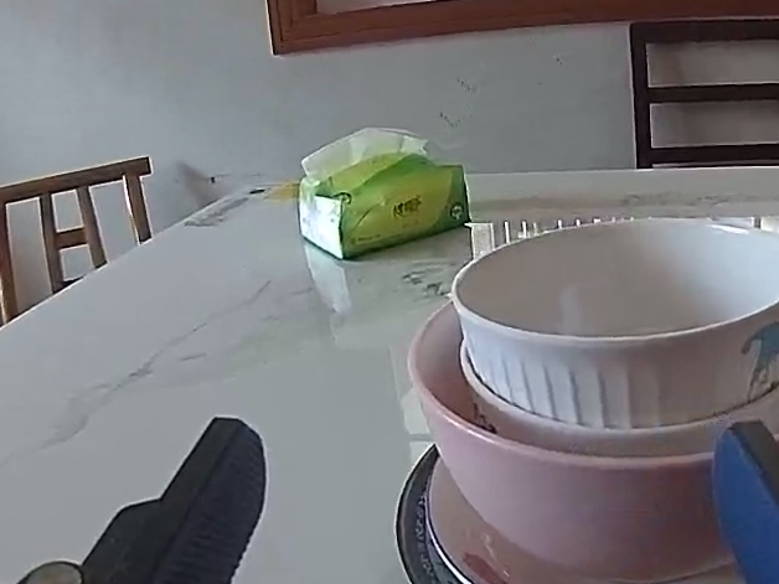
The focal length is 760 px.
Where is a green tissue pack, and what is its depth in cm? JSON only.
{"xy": [371, 194], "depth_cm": 65.1}
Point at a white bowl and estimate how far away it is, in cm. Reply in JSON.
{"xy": [667, 339], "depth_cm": 18.5}
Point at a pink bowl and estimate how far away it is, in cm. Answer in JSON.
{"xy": [625, 518], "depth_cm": 17.9}
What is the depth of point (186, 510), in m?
0.086
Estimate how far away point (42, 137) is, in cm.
161.4
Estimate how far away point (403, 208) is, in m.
0.661
